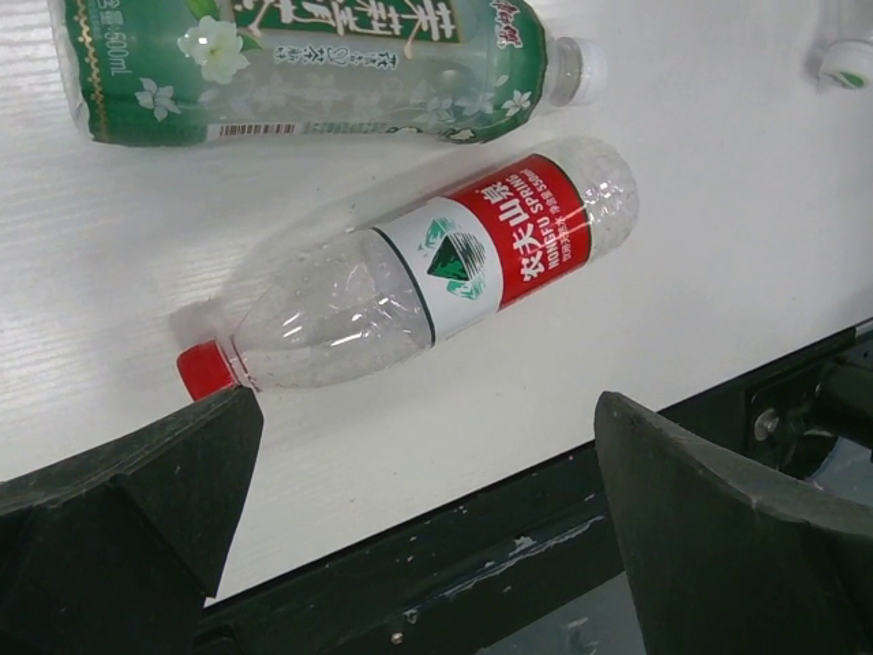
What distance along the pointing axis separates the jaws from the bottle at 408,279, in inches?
3.7 in
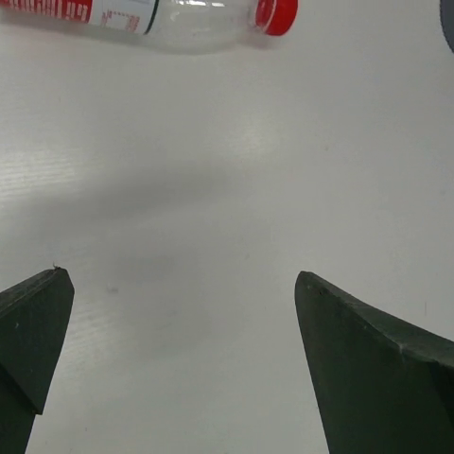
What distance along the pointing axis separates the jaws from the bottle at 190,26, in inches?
8.9 in
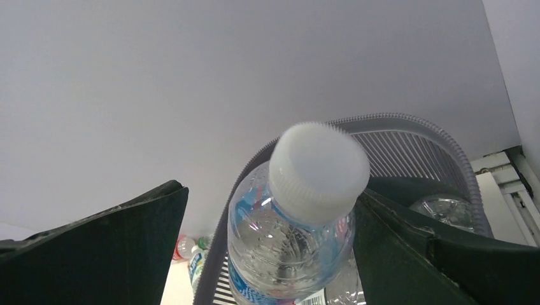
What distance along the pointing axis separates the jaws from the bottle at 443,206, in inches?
1.5 in
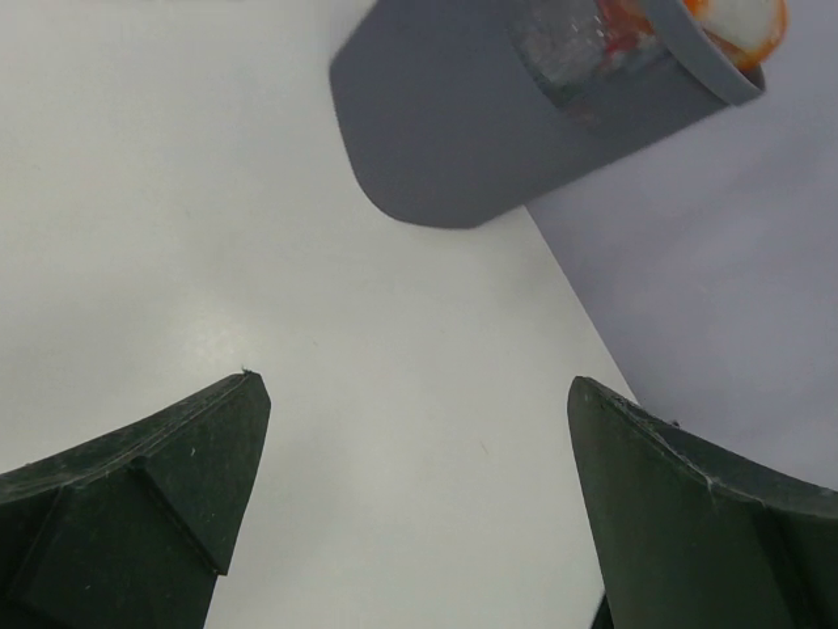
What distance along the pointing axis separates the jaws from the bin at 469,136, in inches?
12.9 in
